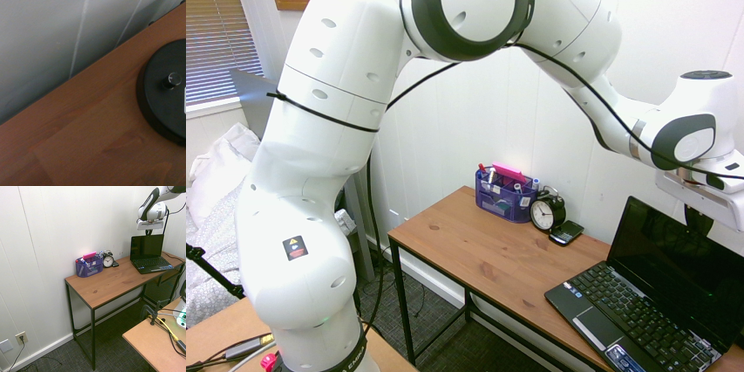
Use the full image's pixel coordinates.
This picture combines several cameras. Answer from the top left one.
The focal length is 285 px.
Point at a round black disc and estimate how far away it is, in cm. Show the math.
Location: (180, 94)
Edge pixels: (178, 40), (178, 144)
Apparent span = 144 - 40 = 104 px
True span ~ 11.6 cm
Depth = focal length * true span / apparent span = 285 * 11.6 / 104 = 31.8 cm
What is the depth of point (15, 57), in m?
0.277
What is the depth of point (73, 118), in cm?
31.8
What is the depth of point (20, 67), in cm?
30.3
